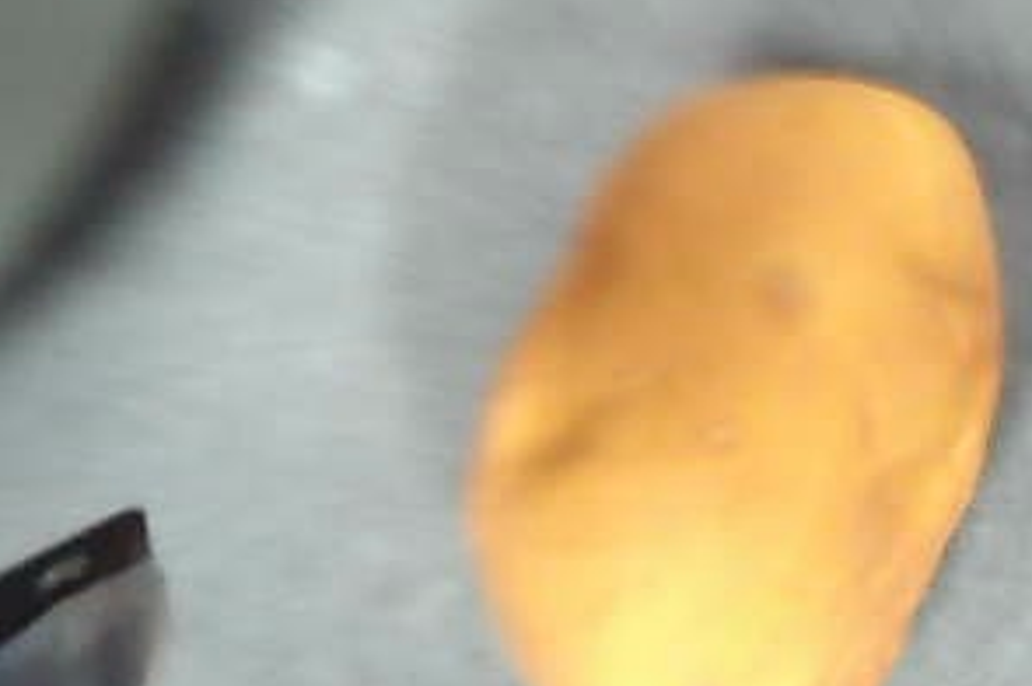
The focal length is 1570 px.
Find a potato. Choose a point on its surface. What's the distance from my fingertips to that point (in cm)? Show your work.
Where the fingertips would meet: at (694, 551), depth ≈ 13.4 cm
Potato: at (743, 425), depth ≈ 18.3 cm
Forward = object depth - fingertip depth = 18.3 - 13.4 = 4.9 cm
Right of the fingertips ≈ 0.6 cm
Down from the fingertips ≈ -0.5 cm
Distance = √(forward² + right² + down²) = √(4.9² + 0.6² + (-0.5)²) = 5.0 cm
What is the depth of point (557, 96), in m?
0.247
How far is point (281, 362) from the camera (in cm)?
24.7
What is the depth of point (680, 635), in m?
0.183
